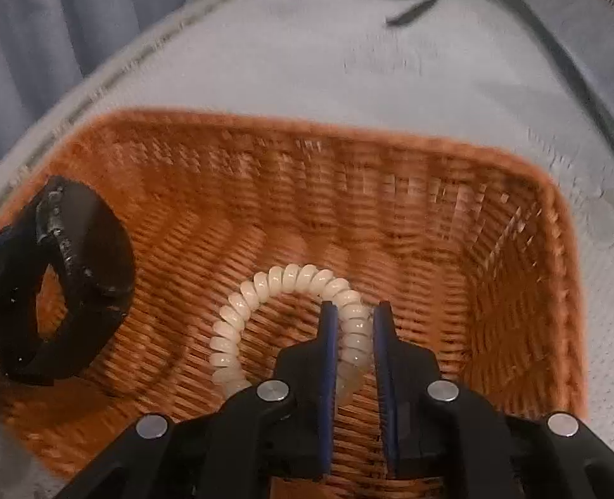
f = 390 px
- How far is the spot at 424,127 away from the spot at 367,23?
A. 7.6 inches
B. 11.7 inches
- B. 11.7 inches
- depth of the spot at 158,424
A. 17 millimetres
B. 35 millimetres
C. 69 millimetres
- C. 69 millimetres
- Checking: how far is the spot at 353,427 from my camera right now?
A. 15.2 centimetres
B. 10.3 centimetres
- A. 15.2 centimetres
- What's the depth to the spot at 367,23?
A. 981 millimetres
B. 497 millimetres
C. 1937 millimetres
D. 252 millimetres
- B. 497 millimetres
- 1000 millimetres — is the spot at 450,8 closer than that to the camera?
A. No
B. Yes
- B. Yes
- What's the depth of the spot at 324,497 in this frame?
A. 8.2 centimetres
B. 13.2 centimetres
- B. 13.2 centimetres
